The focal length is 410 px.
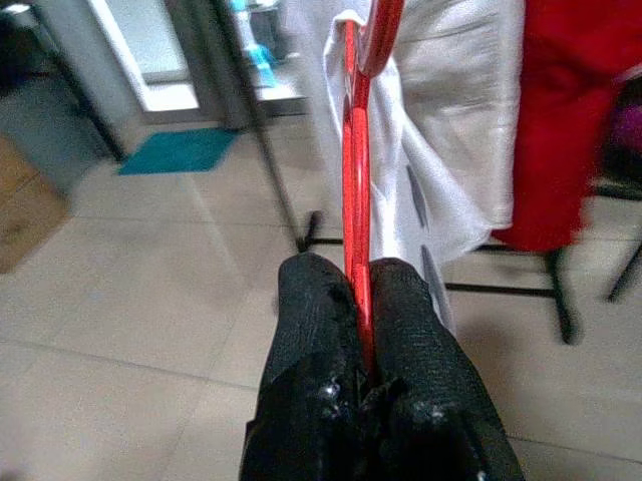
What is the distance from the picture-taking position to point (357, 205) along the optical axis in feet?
0.26

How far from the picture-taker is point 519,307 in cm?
89.6

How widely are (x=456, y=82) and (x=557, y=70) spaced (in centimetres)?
12.7

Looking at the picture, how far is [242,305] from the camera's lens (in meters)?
1.07

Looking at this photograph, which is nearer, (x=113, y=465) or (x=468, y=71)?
(x=468, y=71)

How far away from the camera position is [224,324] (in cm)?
104.2

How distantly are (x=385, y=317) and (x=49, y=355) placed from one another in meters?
1.32

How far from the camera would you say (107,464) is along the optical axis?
857mm

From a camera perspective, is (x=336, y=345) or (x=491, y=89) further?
(x=491, y=89)

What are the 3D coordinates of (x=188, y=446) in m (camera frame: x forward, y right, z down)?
(0.845, -0.273, 0.451)

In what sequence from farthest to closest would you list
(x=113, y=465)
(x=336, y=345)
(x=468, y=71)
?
(x=113, y=465) → (x=468, y=71) → (x=336, y=345)

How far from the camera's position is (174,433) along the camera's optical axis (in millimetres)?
872

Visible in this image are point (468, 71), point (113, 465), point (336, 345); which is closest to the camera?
point (336, 345)

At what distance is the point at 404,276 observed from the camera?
8.2 centimetres

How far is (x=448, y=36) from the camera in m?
0.52

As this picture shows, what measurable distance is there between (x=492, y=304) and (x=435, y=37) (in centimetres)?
61.6

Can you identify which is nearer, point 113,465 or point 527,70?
point 527,70

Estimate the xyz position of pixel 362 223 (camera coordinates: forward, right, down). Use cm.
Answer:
(7.8, 0.9, -0.2)

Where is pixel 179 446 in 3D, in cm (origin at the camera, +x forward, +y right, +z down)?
(85.0, -29.4, 45.3)

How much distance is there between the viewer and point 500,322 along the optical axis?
87.9 cm

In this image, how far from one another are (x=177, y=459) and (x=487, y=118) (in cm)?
86.8

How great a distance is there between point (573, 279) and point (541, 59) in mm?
590
